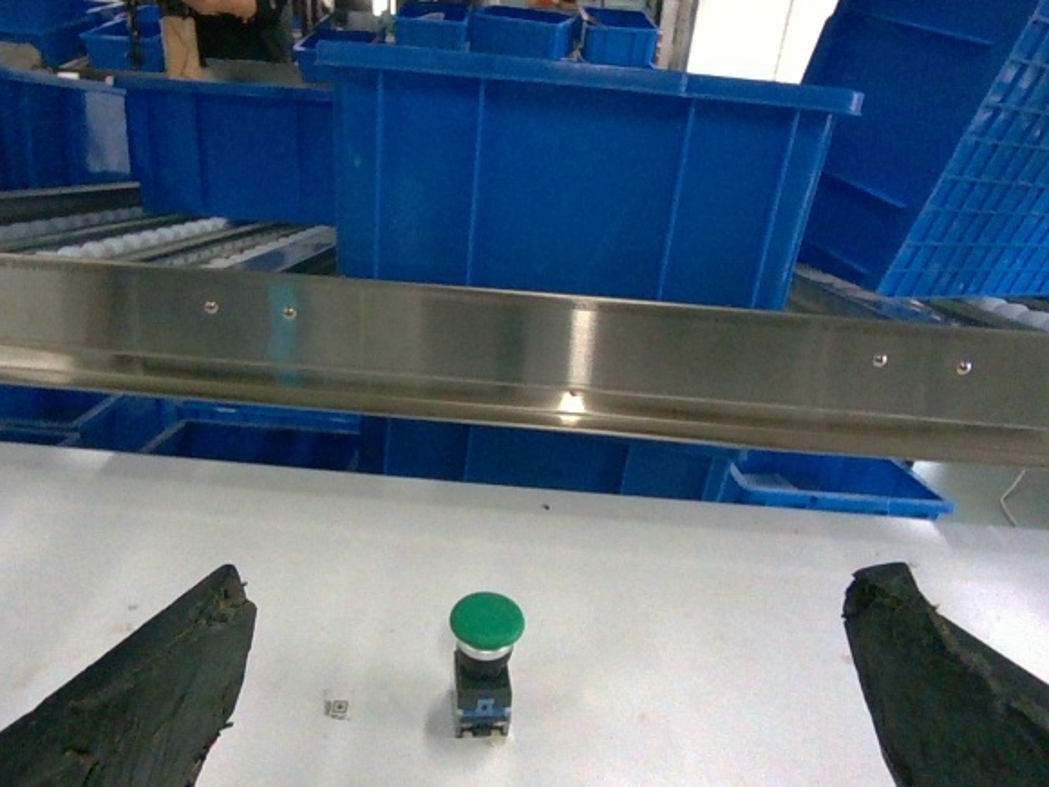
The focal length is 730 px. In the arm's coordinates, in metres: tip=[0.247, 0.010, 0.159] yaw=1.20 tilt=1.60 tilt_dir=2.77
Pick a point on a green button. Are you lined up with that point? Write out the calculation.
Green button: pixel (485, 659)
Going straight down, the gripper lands: below the picture
Gap right in the picture: about -0.004 m
Gap up in the picture: about 0.186 m
Picture right, in the arm's axes = (cos(yaw), sin(yaw)) = (cos(1.20), sin(1.20)) = (0.362, 0.932)
Picture up, in the arm's axes = (-sin(yaw), cos(yaw)) = (-0.932, 0.362)
Move = gap right * picture right + gap up * picture up = -0.004 * (0.362, 0.932) + 0.186 * (-0.932, 0.362) = (-0.175, 0.064) m
Goal = tip + move = (0.247, 0.010) + (-0.175, 0.064) = (0.072, 0.074) m
Length of the move = sqrt((-0.175)^2 + 0.064^2) = 0.186 m
Lined up (within 0.02 m)? 0.186 >= 0.02, so no
